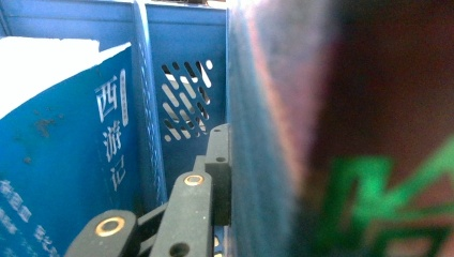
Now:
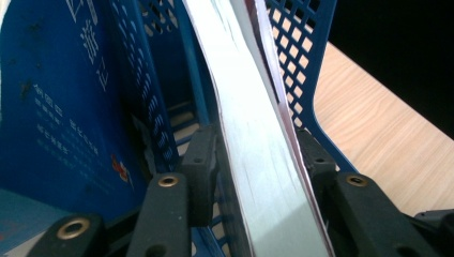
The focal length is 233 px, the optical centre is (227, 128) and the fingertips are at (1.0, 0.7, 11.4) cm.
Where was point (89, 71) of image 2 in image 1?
[101, 168]
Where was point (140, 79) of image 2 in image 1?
[156, 182]
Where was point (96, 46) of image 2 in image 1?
[119, 145]
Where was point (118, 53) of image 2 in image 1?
[142, 154]
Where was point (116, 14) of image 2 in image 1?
[146, 118]
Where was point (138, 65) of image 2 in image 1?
[155, 167]
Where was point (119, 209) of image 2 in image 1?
out of view
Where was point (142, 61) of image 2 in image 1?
[156, 162]
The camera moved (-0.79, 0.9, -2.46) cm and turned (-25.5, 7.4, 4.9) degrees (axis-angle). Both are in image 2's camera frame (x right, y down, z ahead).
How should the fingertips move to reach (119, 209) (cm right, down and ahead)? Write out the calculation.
Match in image 1: out of view, so can't triangulate
Estimated depth ≈ 12.8 cm
Right of the camera = (x − centre x) × depth ÷ focal length = (119 − 227) × 12.8 ÷ 233 = -5.9 cm
Down from the camera = (y − centre y) × depth ÷ focal length = (209 − 128) × 12.8 ÷ 233 = 4.4 cm
From the fingertips = (right, down, depth) − fingertips = (-5.9, 4.4, 12.8) − (1.0, 0.7, 11.4) = (-6.9, 3.7, 1.4) cm
Between the fingers? no
